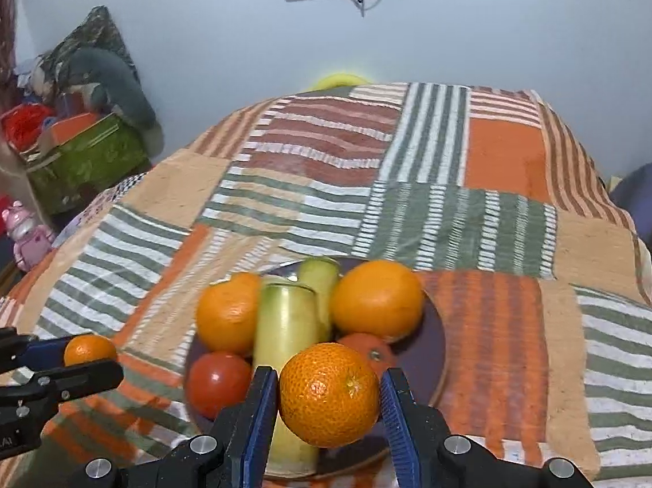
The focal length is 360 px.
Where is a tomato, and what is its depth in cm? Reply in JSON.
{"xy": [220, 377], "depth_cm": 21.0}
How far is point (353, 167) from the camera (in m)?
0.435
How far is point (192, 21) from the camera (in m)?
1.001
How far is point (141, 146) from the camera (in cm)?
142.7
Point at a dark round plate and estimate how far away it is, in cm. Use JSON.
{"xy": [420, 353], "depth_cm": 23.1}
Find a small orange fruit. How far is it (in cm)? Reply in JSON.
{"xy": [328, 387], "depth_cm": 10.7}
